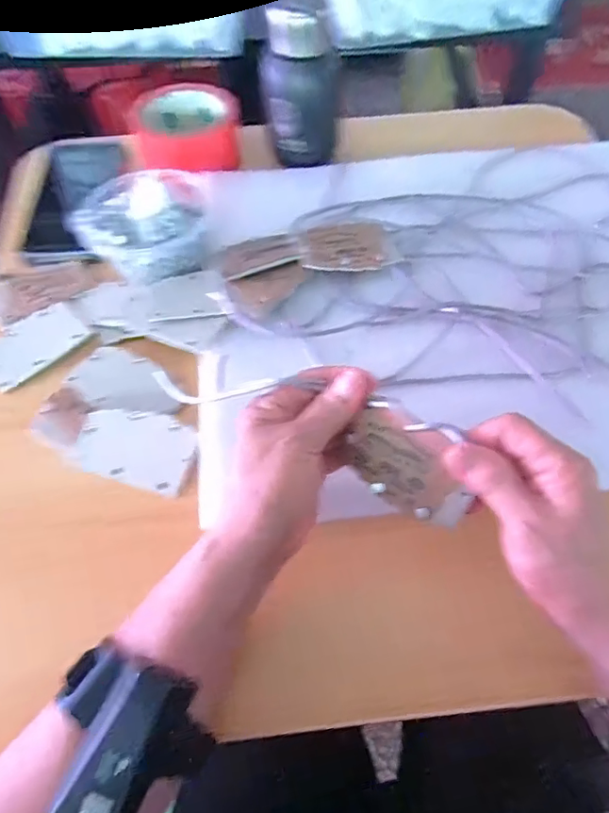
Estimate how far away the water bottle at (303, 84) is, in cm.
48.3
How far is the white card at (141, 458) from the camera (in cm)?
37.8
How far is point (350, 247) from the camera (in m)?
0.44
